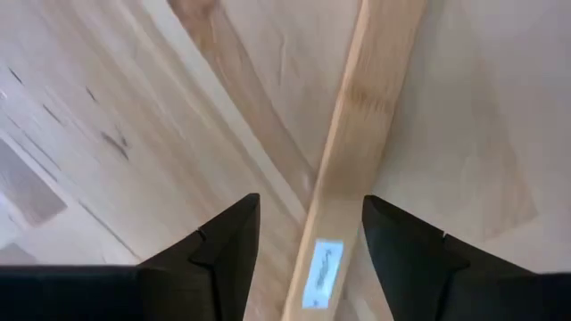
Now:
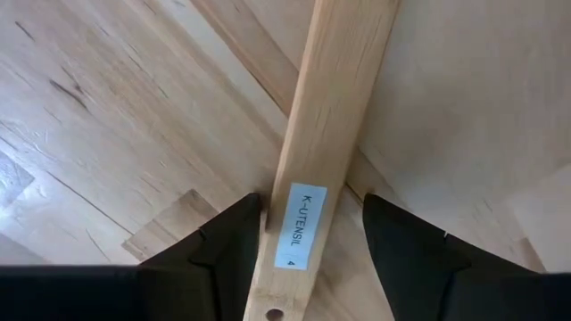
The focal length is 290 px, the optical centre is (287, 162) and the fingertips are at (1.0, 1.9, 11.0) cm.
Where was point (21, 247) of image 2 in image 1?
[31, 256]
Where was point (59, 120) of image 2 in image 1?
[101, 164]
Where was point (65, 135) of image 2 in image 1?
[103, 175]
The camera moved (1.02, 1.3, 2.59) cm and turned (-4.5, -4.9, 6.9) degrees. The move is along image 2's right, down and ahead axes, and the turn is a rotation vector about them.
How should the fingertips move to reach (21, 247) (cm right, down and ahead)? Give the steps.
In image 1: (31, 256)
Lens distortion: small
With the camera's turn undone = (31, 256) rotated by (4.5, 4.9, -6.9) degrees = (88, 252)
Shift in x = 88 - 21 = 67 px
Pixels from centre = 88 - 287 = -199 px
Depth = (focal length * move right - pixels from centre * move ahead) / shift = (290 * 1.02 - (-199) * 2.59) / 67 = (295.8 - (-515.41)) / 67 = 811.21 / 67 = 12.1 cm
Right of the camera = (x - centre x) * depth / focal length = (21 - 287) * 12.1 / 290 = -11.1 cm
Down from the camera = (y - centre y) * depth / focal length = (247 - 162) * 12.1 / 290 = 3.5 cm
From the fingertips = (right, down, depth) - fingertips = (-11.1, 3.5, 12.1) - (1.0, 1.9, 11.0) = (-12.1, 1.6, 1.1) cm
Between the fingers? no
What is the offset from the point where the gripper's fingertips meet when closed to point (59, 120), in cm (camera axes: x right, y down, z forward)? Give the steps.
In image 1: (101, 164)
Lens distortion: small
With the camera's turn undone = (101, 164) rotated by (4.5, 4.9, -6.9) degrees = (134, 162)
Shift in x = 134 - 59 = 75 px
Pixels from centre = 134 - 287 = -153 px
Depth = (focal length * move right - pixels from centre * move ahead) / shift = (290 * 1.02 - (-153) * 2.59) / 75 = (295.8 - (-396.27)) / 75 = 692.07 / 75 = 9.2 cm
Right of the camera ~ -7.4 cm
Down from the camera ~ -1.4 cm
From the fingertips = (right, down, depth) - fingertips = (-7.4, -1.4, 9.2) - (1.0, 1.9, 11.0) = (-8.4, -3.3, -1.8) cm
Between the fingers? no
